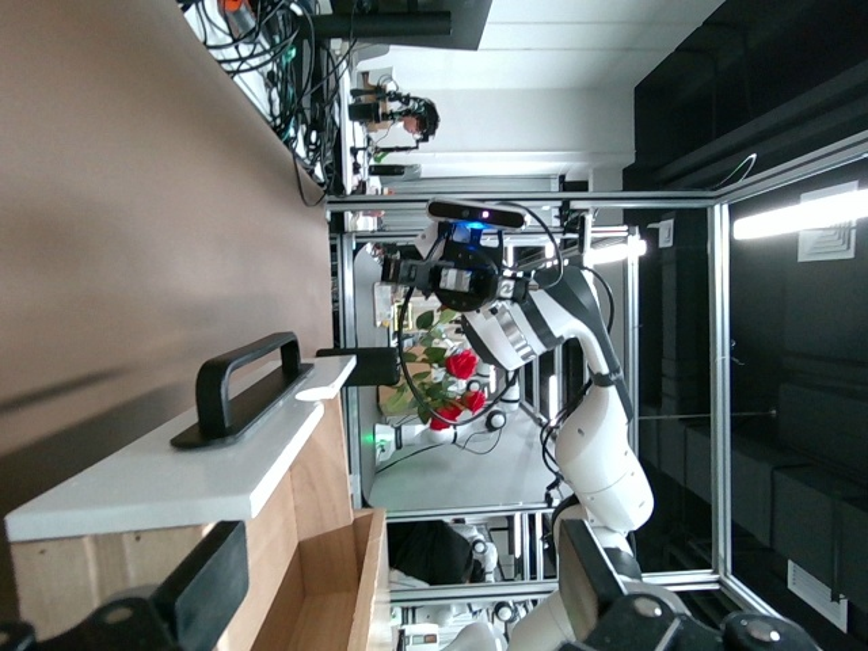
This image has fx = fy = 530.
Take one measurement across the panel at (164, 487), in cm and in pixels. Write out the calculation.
True size ≈ 13.5 cm
Edge pixels: (31, 542), (318, 424)
Size in pixels = √((318 − 31)² + (542 − 424)²) = 310 px
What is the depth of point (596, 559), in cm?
12.4
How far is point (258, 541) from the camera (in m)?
0.401
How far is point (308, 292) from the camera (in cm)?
120.3
